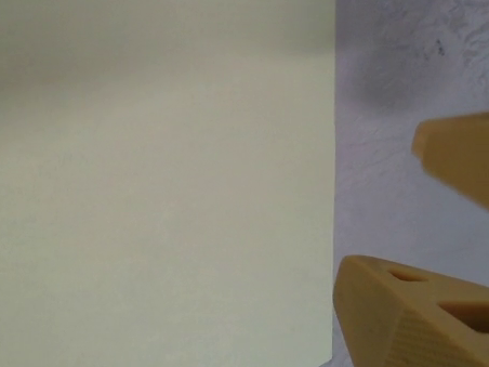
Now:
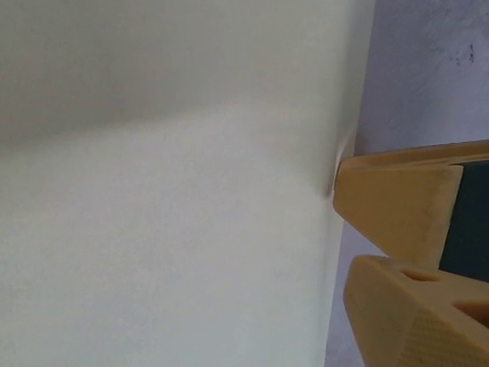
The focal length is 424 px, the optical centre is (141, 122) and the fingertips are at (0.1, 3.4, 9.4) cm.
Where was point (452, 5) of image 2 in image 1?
[409, 8]
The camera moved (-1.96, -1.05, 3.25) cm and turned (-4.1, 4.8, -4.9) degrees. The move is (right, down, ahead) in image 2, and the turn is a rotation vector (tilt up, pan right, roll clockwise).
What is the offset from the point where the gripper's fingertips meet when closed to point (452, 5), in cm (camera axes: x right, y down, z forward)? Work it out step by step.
In image 1: (409, 8)
Lens distortion: small
Corrected for the turn = (409, 8) rotated by (4.1, -4.8, 4.9) degrees = (376, 3)
Parallax in x = 376 - 452 = -76 px
Pixels from centre = 376 - 141 = 235 px
Depth = (focal length · move right - pixels from centre · move ahead) / parallax = (424 · (-1.96) - 235 · 3.25) / (-76) = (-831.04 - 763.75) / (-76) = -1594.79 / (-76) = 21.0 cm
Right of the camera ≈ 15.6 cm
Down from the camera ≈ -5.9 cm
From the fingertips = (right, down, depth) - fingertips = (15.6, -5.9, 21.0) - (0.1, 3.4, 9.4) = (15.5, -9.3, 11.6) cm
Between the fingers? no
